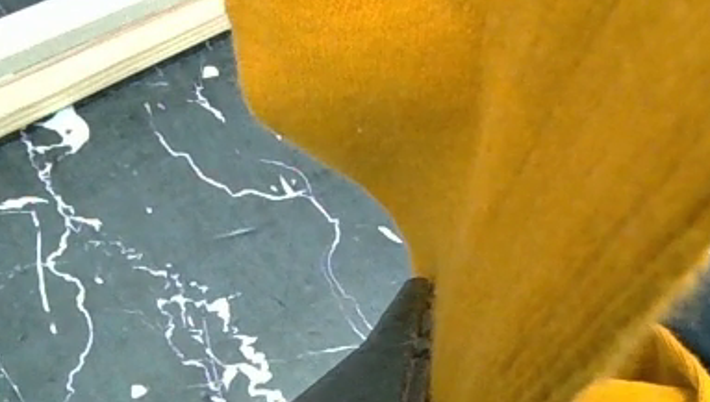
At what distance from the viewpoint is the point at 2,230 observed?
0.915 feet

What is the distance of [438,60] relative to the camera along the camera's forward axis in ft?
0.30

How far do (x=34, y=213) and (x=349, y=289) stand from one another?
0.11 meters

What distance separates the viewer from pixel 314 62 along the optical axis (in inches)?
4.20

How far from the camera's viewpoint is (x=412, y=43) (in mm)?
94

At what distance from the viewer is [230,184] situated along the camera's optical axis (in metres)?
0.30

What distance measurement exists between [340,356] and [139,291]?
7.0 cm

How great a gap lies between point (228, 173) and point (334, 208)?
1.60 inches

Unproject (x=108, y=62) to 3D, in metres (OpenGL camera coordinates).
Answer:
(-0.086, 0.049, -0.296)

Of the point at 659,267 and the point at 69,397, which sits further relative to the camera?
the point at 69,397

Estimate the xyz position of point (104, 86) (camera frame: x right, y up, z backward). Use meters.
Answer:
(-0.091, 0.043, -0.310)

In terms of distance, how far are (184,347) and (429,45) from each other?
7.92 inches

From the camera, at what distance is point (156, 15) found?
0.30 meters

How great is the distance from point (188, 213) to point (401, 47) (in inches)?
8.24

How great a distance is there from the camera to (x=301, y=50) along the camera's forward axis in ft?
0.35

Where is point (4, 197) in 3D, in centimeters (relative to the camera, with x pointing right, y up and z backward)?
(-11.6, 0.1, -28.4)

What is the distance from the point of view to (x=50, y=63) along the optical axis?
0.28 meters

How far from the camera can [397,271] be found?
0.30 m

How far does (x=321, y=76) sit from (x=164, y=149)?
207 mm
